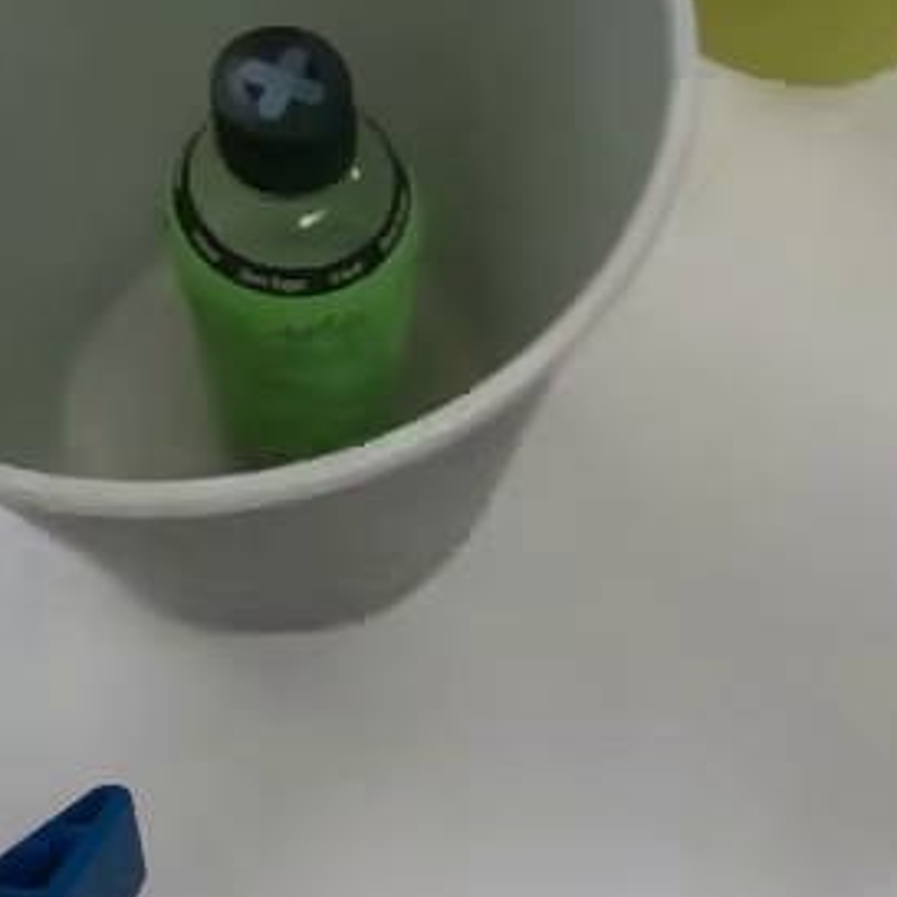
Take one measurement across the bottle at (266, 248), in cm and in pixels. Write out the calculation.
Actual size: about 5.9 cm
Opposite edges: (179, 274), (416, 204)
Size in pixels = sqrt((416 - 179)^2 + (274 - 204)^2) = 247 px
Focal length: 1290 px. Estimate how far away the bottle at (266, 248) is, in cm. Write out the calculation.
Depth = focal length * actual size / size in pixels = 1290 * 5.9 / 247 = 30.8 cm
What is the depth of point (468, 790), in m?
0.430
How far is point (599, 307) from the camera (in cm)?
24.7
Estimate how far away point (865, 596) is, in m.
0.474
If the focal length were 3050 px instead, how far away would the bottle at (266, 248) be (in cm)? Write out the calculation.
Depth = focal length * actual size / size in pixels = 3050 * 5.9 / 247 = 72.9 cm
